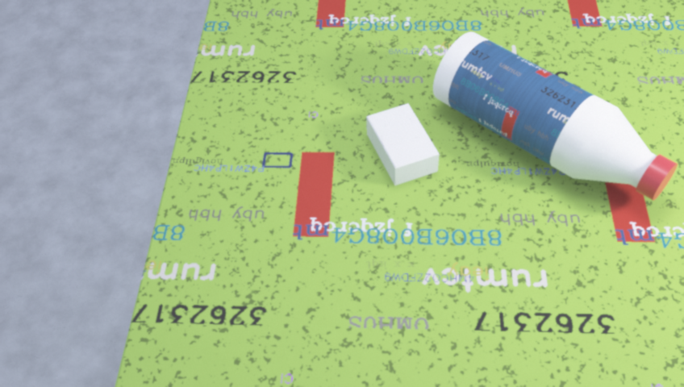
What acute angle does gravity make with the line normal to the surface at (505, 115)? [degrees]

70 deg.

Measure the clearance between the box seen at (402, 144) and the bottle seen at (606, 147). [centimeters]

2 centimetres.

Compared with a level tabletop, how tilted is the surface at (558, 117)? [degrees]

35 deg.

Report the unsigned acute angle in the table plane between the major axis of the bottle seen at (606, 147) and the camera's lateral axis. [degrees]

43 deg.

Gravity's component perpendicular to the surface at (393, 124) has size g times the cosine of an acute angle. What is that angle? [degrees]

0 deg.

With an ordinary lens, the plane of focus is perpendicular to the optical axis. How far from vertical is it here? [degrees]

52 deg.

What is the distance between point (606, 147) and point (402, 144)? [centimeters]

14 centimetres.

